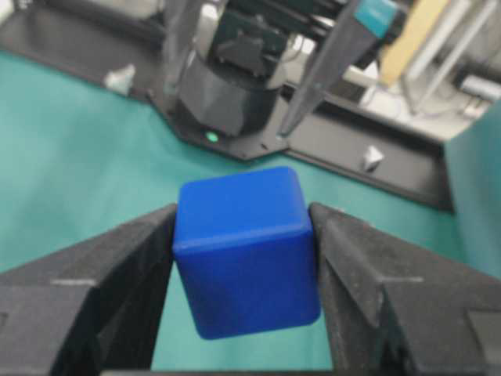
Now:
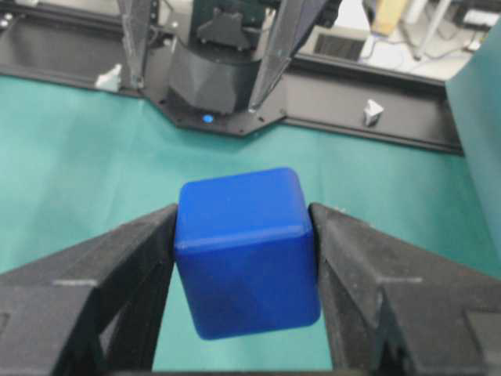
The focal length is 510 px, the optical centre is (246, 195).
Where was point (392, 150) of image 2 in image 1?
[386, 199]
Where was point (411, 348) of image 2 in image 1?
on the gripper
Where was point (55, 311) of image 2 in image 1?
on the gripper
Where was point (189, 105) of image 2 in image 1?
[196, 120]
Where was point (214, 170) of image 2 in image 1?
hidden
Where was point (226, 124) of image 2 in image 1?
[229, 146]
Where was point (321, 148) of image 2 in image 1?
[318, 185]
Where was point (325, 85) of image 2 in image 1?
[330, 124]
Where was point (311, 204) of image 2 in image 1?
on the gripper
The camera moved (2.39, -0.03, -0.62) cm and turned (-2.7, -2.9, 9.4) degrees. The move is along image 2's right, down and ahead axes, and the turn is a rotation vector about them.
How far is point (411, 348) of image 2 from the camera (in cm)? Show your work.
Match in image 1: it moves with the camera, so can't triangulate
Estimated depth ≈ 7.8 cm
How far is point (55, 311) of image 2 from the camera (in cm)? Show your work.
Match in image 1: it moves with the camera, so can't triangulate
Estimated depth ≈ 8.0 cm
